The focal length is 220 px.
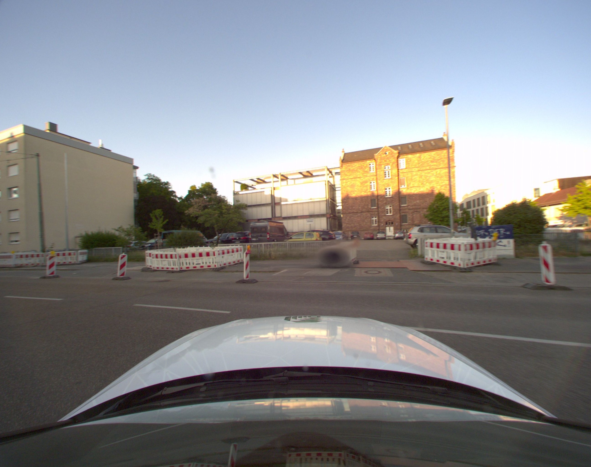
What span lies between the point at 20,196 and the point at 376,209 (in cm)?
5442

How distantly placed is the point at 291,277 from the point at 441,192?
38.3m

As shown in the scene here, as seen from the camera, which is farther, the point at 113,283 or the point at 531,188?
the point at 531,188

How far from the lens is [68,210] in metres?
30.0

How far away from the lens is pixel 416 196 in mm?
45054

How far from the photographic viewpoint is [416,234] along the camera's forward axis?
50.2 feet

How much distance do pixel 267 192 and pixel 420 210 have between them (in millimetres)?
35170

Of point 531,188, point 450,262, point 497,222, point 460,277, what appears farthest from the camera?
point 531,188

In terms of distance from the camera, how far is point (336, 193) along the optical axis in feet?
182

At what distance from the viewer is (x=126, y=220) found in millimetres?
36953

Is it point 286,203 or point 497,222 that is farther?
point 286,203

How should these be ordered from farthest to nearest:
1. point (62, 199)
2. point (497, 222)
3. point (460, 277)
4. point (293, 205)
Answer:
1. point (293, 205)
2. point (62, 199)
3. point (497, 222)
4. point (460, 277)

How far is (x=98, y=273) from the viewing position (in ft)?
43.2

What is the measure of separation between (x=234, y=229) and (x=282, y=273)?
43.7 metres

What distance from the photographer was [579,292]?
17.9ft

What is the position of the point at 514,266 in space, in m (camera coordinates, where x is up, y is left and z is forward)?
(-1.35, -8.46, 8.70)

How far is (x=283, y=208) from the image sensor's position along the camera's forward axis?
5467 centimetres

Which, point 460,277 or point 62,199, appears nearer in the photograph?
point 460,277

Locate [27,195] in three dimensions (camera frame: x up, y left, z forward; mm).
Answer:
(4263, 32558, 26417)

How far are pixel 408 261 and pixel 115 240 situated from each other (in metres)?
27.2

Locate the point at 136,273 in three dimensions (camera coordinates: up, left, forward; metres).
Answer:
(-2.34, 9.31, 12.59)

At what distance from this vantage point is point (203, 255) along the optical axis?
11893mm

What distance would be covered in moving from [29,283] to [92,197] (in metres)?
28.8
